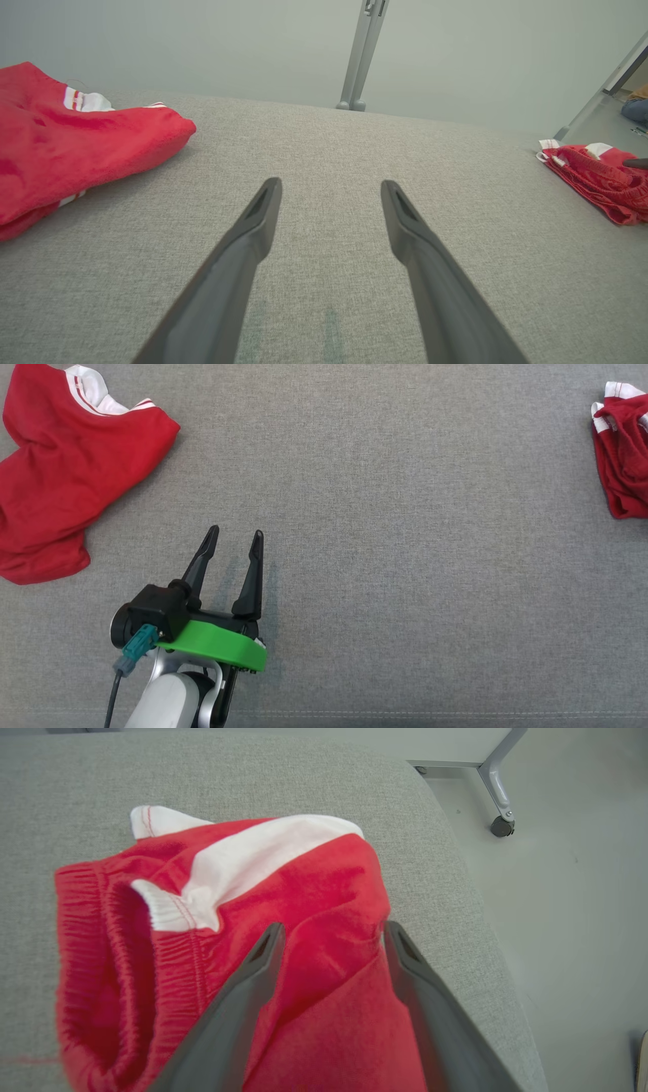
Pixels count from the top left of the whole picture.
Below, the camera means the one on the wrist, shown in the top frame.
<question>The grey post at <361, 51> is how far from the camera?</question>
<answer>About 24.7in from the camera.</answer>
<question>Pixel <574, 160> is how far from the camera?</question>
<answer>About 13.5in from the camera.</answer>
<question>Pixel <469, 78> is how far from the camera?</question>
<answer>About 29.0in from the camera.</answer>
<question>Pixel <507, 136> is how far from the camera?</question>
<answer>About 17.9in from the camera.</answer>
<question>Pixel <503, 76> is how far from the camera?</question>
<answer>About 29.4in from the camera.</answer>
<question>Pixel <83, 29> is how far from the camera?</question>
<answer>About 19.4in from the camera.</answer>
